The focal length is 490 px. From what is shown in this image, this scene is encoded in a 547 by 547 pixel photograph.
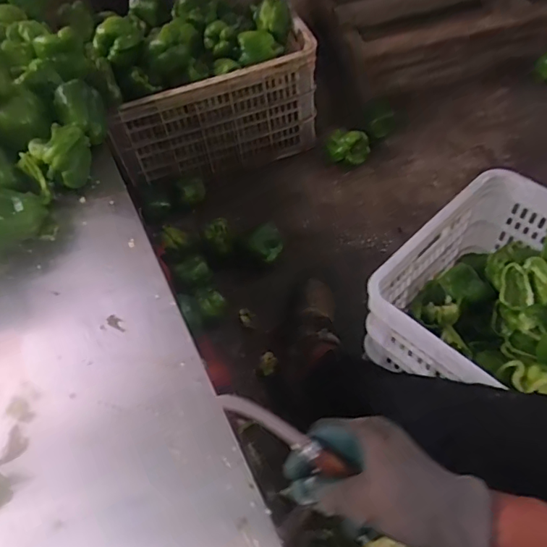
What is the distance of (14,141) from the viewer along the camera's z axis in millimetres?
769

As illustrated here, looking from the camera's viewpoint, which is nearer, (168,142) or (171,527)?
(171,527)

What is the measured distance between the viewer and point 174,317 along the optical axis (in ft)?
2.016

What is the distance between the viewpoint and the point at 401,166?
54.29 inches

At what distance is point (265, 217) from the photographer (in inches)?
56.88

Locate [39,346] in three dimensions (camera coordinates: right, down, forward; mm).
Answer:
(-286, 90, 602)

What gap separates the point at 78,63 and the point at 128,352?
594 millimetres

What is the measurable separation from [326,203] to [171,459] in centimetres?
81.9

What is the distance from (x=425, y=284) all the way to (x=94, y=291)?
59.3cm

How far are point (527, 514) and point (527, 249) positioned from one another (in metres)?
0.623

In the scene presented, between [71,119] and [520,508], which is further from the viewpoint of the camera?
[71,119]

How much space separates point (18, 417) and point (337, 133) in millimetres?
1043

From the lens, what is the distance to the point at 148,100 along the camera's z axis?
108.0cm

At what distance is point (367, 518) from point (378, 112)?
1.264 meters

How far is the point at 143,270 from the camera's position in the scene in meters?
0.659

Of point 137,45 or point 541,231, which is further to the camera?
point 137,45

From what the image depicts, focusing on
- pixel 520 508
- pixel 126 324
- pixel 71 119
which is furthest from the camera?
pixel 71 119

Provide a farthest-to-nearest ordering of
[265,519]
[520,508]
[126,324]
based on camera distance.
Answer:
[126,324], [265,519], [520,508]

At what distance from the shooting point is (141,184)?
1.223 meters

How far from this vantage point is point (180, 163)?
124.5 centimetres

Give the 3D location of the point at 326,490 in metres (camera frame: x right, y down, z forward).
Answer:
(0.043, 0.177, 0.401)

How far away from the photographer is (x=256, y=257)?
1133mm

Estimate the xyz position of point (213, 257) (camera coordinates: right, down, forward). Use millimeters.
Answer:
(-138, -37, 1119)
